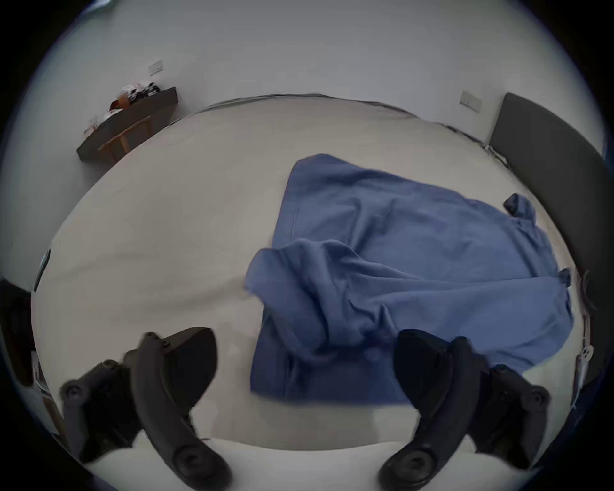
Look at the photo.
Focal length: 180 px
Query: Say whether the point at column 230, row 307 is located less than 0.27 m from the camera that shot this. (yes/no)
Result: Yes.
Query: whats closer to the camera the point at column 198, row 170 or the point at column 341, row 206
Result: The point at column 341, row 206.
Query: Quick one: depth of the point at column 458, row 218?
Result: 0.205 m.
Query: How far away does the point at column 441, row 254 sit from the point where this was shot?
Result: 0.170 m.
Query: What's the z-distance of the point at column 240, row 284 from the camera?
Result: 0.154 m.
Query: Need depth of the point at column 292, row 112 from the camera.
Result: 0.540 m.
